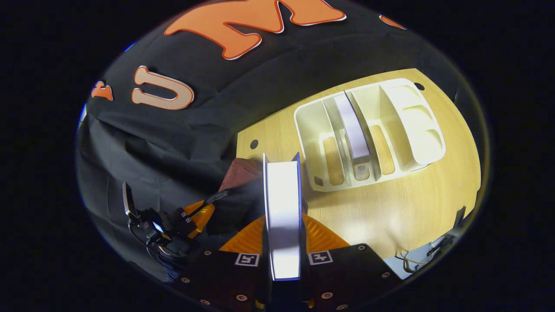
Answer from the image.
The depth of the spot at pixel (x=297, y=105) minus the depth of the spot at pixel (x=298, y=193) comes out to 0.471 m.
Going straight from the spot at pixel (x=272, y=203) to the spot at pixel (x=205, y=166) covers 0.768 m.
The z-distance from the camera to the spot at pixel (x=304, y=125) is 0.382 m.
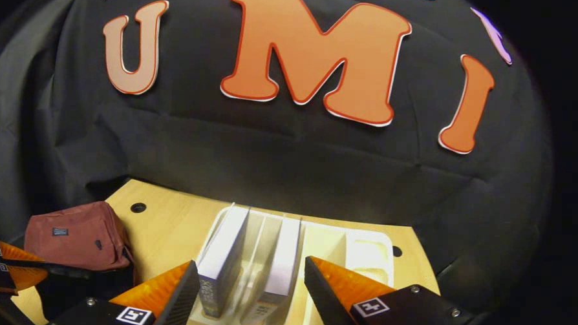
The depth of the spot at pixel (x=393, y=216) minus the depth of the spot at pixel (x=309, y=90) comes out to 0.221 m.
Going straight from the spot at pixel (x=309, y=90) to the spot at pixel (x=194, y=250) covers 0.498 m.
The z-distance from the camera to the spot at pixel (x=321, y=148) is 0.493 m.
